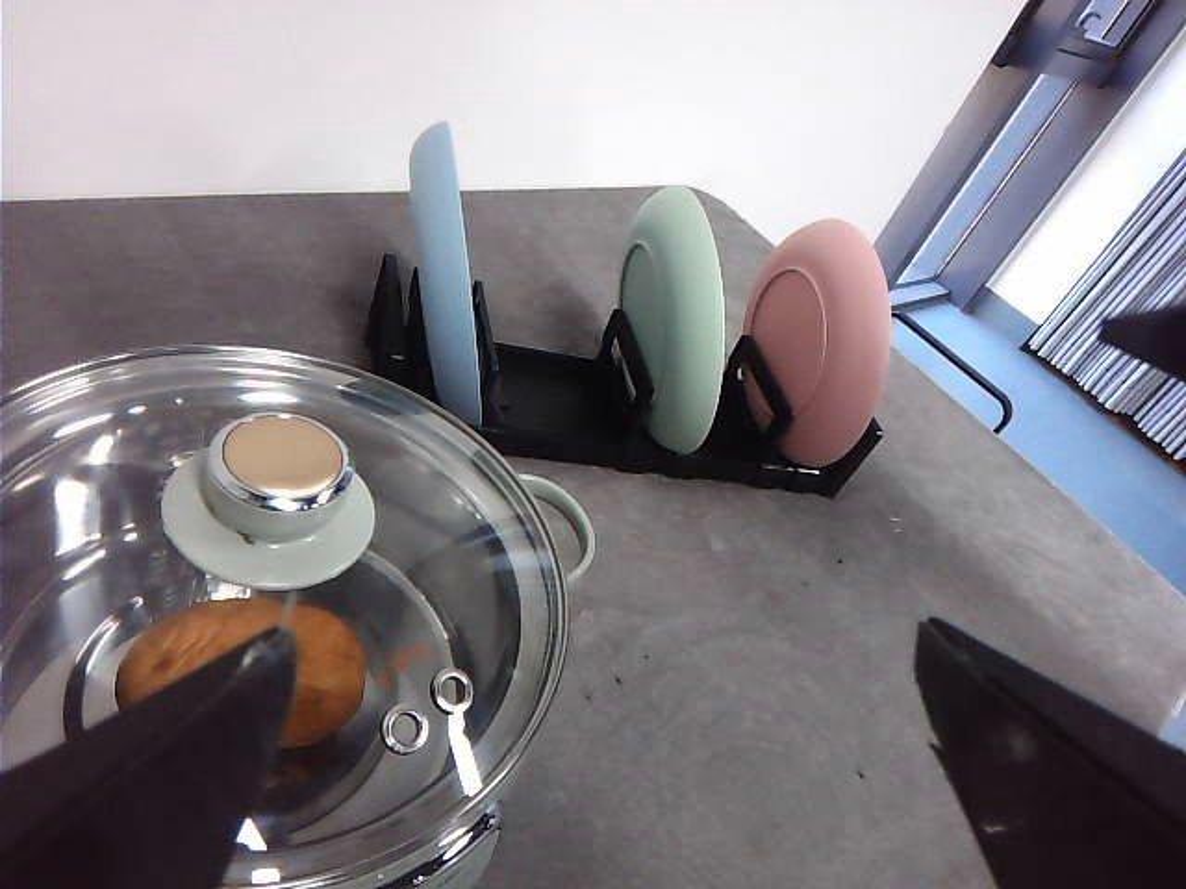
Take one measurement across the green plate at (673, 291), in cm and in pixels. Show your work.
True span ~ 19.1 cm
Edge pixels: (671, 187), (671, 449)
Span in the image = 449 - 187 = 262 px
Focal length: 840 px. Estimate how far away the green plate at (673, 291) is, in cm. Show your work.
Depth = focal length * true span / span in the image = 840 * 19.1 / 262 = 61.2 cm
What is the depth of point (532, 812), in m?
0.436
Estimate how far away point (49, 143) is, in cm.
61.8
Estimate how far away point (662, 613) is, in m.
0.568
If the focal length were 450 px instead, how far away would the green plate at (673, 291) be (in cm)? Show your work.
Depth = focal length * true span / span in the image = 450 * 19.1 / 262 = 32.8 cm
